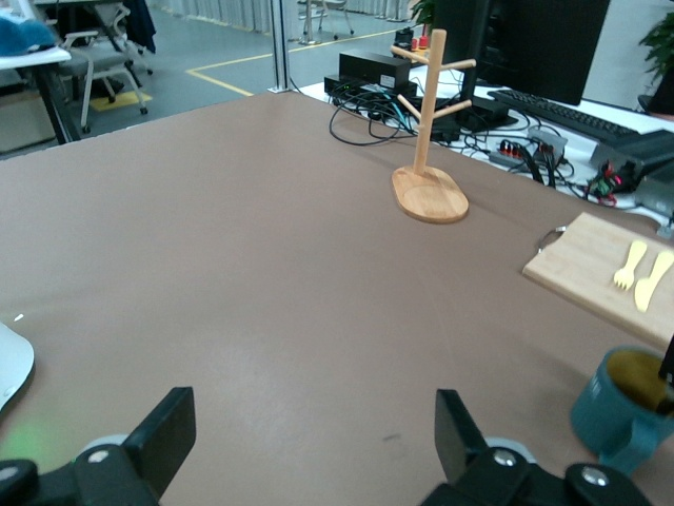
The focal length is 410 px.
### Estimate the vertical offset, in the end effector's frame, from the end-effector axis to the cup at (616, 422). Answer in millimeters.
Down by 115 mm.

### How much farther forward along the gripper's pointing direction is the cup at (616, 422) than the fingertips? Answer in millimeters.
About 215 mm.

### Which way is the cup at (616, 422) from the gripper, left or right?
Right!

